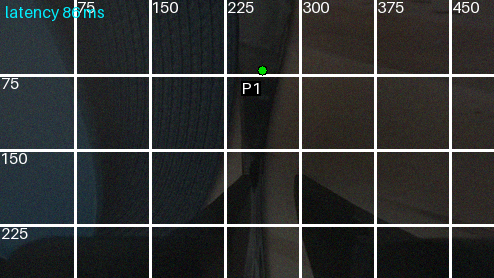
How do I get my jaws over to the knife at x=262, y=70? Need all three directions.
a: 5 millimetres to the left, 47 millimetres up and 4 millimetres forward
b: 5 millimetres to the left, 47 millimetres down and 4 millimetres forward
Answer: a
